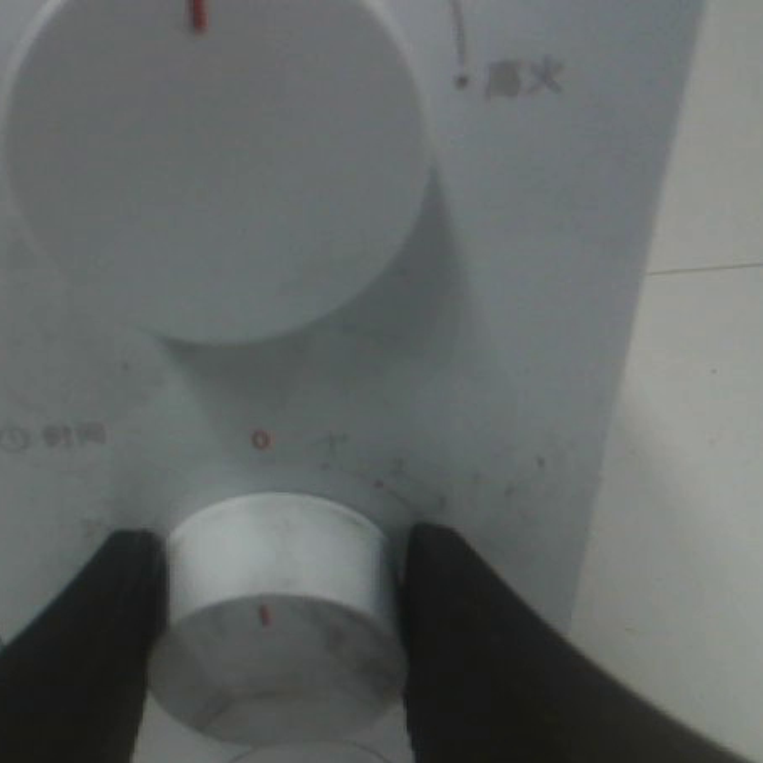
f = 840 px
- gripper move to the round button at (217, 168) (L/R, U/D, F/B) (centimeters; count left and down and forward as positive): (+0.6, -6.3, -2.8)
